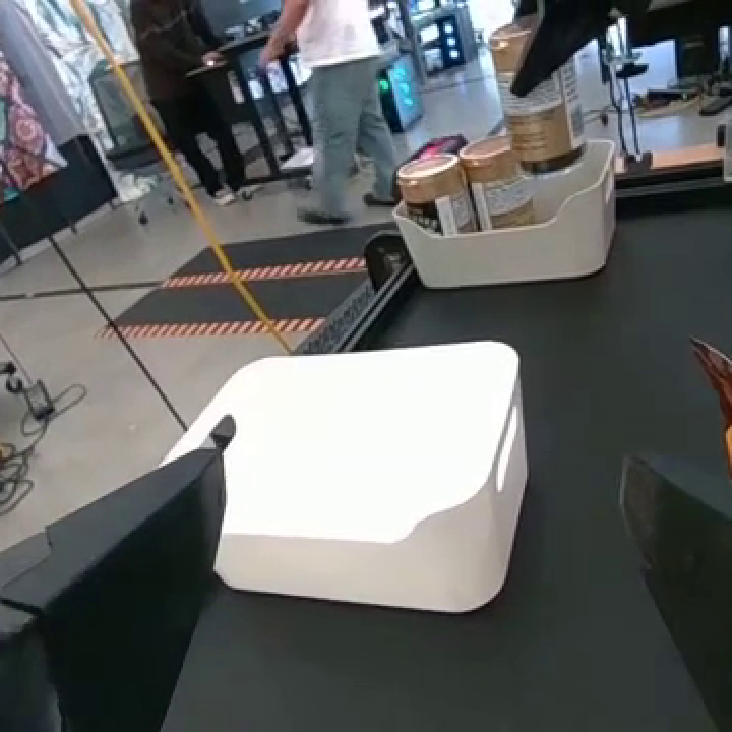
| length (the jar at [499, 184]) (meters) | 0.084 |
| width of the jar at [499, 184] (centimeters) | 4.9 |
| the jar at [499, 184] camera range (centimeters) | 58.4 |
